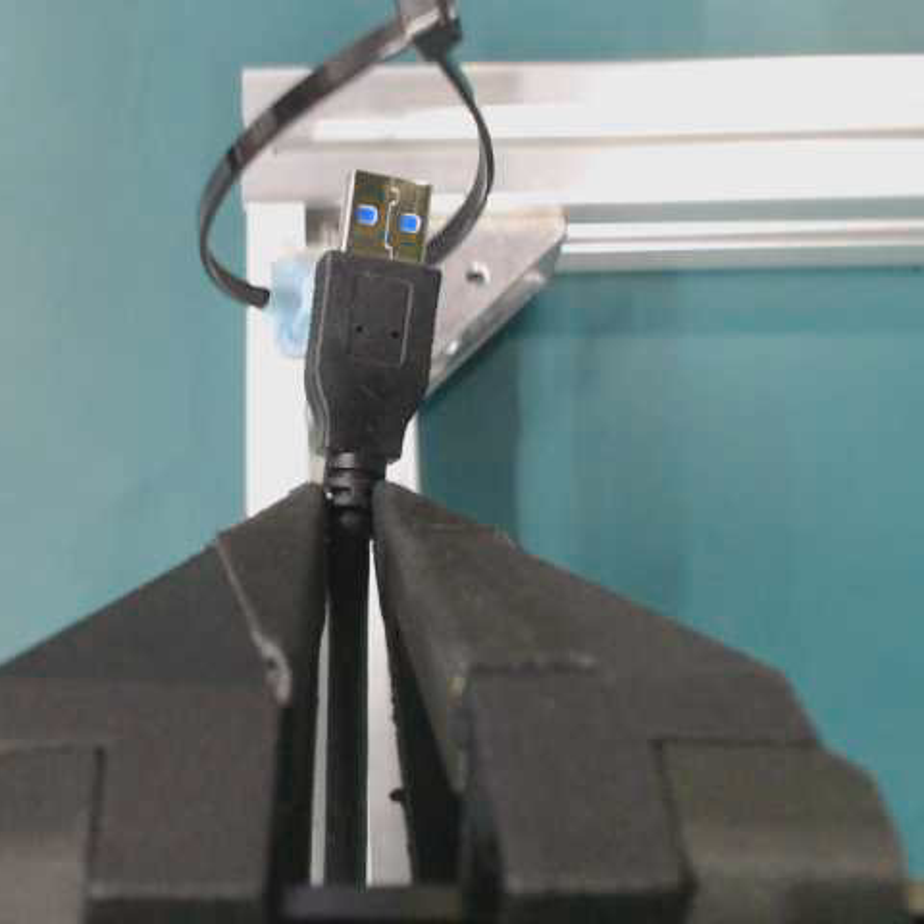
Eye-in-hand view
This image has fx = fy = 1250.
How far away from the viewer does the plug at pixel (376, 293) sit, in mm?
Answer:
The camera is 159 mm from the plug at pixel (376, 293).
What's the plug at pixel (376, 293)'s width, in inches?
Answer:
That'd be about 0.6 in.
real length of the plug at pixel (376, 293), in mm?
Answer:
Somewhere around 43 mm.
